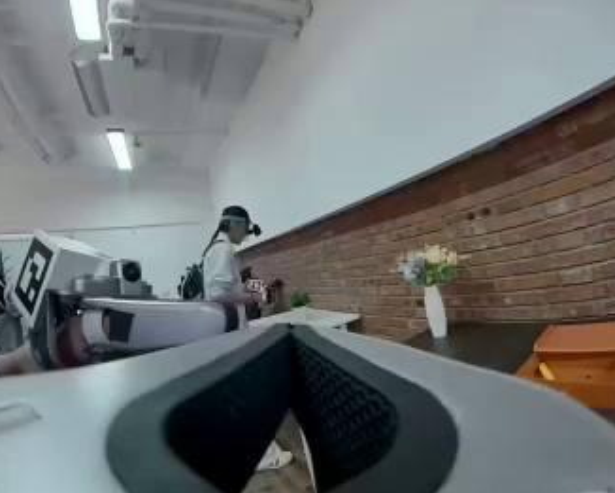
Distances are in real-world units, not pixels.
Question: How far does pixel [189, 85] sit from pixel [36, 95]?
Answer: Roughly 189.9 cm.

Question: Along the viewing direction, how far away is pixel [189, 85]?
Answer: It's 251.7 cm away.

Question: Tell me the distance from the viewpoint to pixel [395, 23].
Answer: Depth: 100.7 cm.

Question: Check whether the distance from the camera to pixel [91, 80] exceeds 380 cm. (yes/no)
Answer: No

